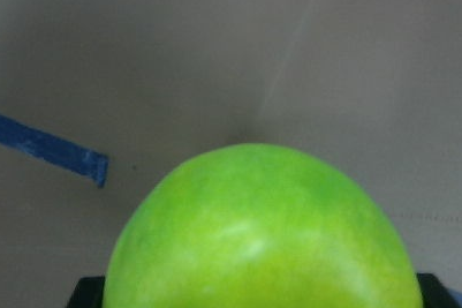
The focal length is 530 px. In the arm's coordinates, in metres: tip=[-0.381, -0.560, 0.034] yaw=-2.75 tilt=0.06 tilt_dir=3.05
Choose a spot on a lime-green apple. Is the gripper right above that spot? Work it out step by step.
Lime-green apple: at (257, 263)
Going straight down, the gripper lands at: (254, 290)
Offset right in the image ~ -0.002 m
Offset up in the image ~ 0.024 m
Image right, in the arm's axes = (cos(yaw), sin(yaw)) = (cos(-2.75), sin(-2.75)) = (-0.924, -0.382)
Image up, in the arm's axes = (-sin(yaw), cos(yaw)) = (0.382, -0.924)
Move = offset right * image right + offset up * image up = -0.002 * (-0.924, -0.382) + 0.024 * (0.382, -0.924) = (0.011, -0.021) m
Target = tip + move = (-0.381, -0.560) + (0.011, -0.021) = (-0.370, -0.581) m
Length of the move = sqrt(0.011**2 + (-0.021)**2) = 0.024 m
Lined up (within 0.02 m)? 0.024 >= 0.02, so no
